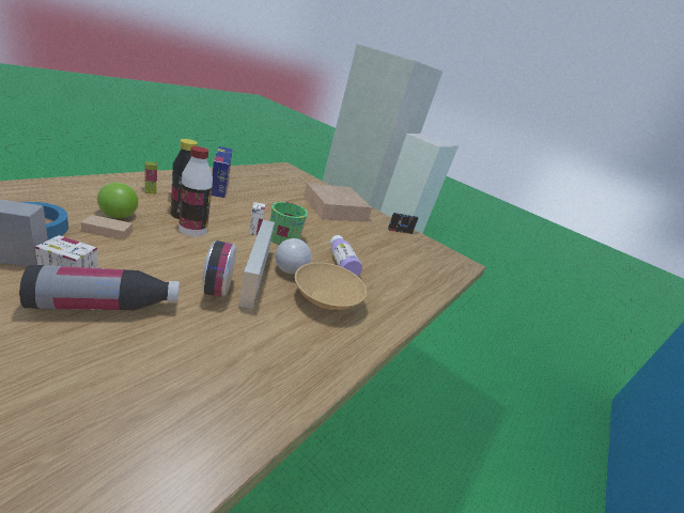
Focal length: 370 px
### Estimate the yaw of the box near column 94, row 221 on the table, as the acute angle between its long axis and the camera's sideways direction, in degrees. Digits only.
2

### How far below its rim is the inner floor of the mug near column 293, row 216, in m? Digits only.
0.063

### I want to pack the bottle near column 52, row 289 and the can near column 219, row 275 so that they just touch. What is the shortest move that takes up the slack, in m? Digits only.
0.030

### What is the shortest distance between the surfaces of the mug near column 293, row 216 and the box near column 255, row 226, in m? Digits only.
0.013

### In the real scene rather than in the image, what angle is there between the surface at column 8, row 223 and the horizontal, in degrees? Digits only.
90

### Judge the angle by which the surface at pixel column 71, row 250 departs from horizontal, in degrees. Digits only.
1

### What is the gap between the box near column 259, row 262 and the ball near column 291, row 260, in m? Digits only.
0.015

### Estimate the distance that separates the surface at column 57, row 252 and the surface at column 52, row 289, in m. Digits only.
0.087

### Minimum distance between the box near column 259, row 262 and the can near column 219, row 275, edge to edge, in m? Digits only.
0.022

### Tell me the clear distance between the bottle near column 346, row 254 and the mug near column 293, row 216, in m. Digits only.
0.065

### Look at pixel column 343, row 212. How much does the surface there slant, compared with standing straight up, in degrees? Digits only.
0

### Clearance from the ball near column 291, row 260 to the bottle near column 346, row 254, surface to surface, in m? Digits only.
0.065

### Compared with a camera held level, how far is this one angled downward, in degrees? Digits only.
28

